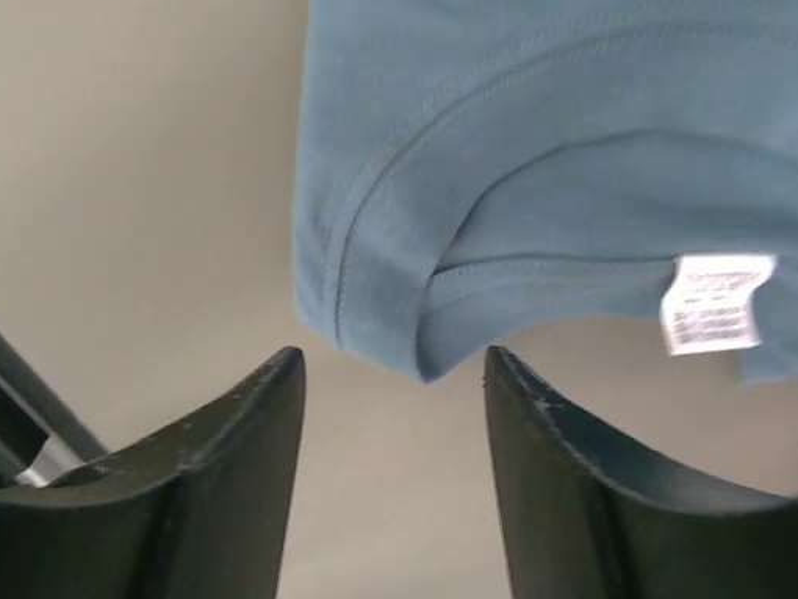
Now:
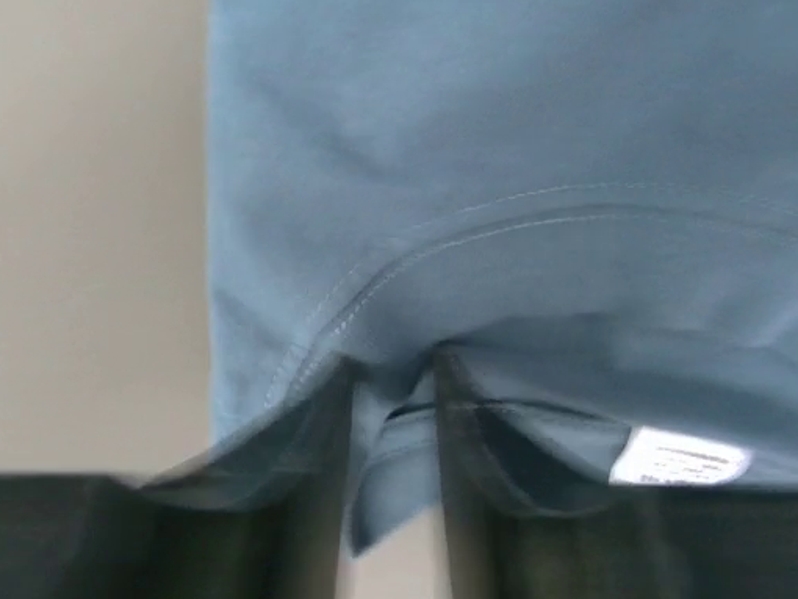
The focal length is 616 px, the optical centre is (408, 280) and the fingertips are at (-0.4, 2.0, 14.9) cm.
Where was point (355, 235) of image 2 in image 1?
[432, 74]
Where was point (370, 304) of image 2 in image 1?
[432, 141]
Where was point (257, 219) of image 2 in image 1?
[350, 60]
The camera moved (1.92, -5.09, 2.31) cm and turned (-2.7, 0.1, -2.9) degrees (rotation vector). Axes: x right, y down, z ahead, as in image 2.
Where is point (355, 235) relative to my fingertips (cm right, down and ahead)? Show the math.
Same point in image 1: (432, 74)
Lens distortion: small
Without the rotation = (432, 74) rotated by (2.7, -0.1, 2.9) degrees = (443, 43)
Disparity in y = 43 - 235 = -192 px
Pixels from centre = 43 - 280 = -237 px
Depth = (focal length × move down - pixels from centre × move ahead) / disparity = (616 × (-5.09) - (-237) × 2.31) / (-192) = (-3135.44 - (-547.47)) / (-192) = -2587.97 / (-192) = 13.5 cm
Right of the camera = (x - centre x) × depth / focal length = (355 - 408) × 13.5 / 616 = -1.2 cm
Down from the camera = (y - centre y) × depth / focal length = (235 - 280) × 13.5 / 616 = -1.0 cm
Offset = (right, down, depth) - fingertips = (-1.2, -1.0, 13.5) - (-0.4, 2.0, 14.9) = (-0.8, -3.0, -1.4) cm
If I closed now, would that point be between the fingertips? no
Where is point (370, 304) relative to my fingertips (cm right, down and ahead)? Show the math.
Same point in image 1: (432, 141)
Lens distortion: small
Without the rotation = (432, 141) rotated by (2.7, -0.1, 2.9) degrees = (439, 112)
Disparity in y = 112 - 304 = -192 px
Pixels from centre = 112 - 280 = -168 px
Depth = (focal length × move down - pixels from centre × move ahead) / disparity = (616 × (-5.09) - (-168) × 2.31) / (-192) = (-3135.44 - (-388.08)) / (-192) = -2747.36 / (-192) = 14.3 cm
Right of the camera = (x - centre x) × depth / focal length = (370 - 408) × 14.3 / 616 = -0.9 cm
Down from the camera = (y - centre y) × depth / focal length = (304 - 280) × 14.3 / 616 = 0.6 cm
Offset = (right, down, depth) - fingertips = (-0.9, 0.6, 14.3) - (-0.4, 2.0, 14.9) = (-0.5, -1.4, -0.6) cm
If I closed now, would that point be between the fingertips? maybe
